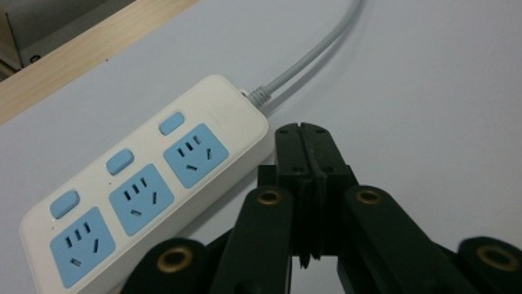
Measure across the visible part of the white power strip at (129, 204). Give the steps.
Physical size: about 16.3 cm
Endpoints: (33, 278), (255, 109)
Size in pixels = sqrt((255 - 33)^2 + (278 - 109)^2) = 279 px
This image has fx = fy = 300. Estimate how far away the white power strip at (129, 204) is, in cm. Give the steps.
Depth = focal length * physical size / size in pixels = 300 * 16.3 / 279 = 17.5 cm
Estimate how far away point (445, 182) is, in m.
0.189
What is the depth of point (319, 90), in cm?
23.7
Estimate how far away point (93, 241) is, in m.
0.176
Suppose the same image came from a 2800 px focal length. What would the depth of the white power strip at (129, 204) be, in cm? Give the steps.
Depth = focal length * physical size / size in pixels = 2800 * 16.3 / 279 = 163.6 cm
